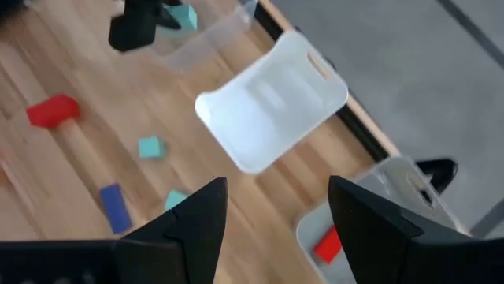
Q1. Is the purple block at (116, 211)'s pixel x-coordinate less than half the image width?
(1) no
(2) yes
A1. 2

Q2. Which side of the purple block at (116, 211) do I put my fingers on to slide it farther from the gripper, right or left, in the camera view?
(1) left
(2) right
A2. 2

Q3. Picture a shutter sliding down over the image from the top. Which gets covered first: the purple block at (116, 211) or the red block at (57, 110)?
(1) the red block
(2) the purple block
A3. 1

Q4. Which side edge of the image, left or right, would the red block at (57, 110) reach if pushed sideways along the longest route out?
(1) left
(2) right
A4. 2

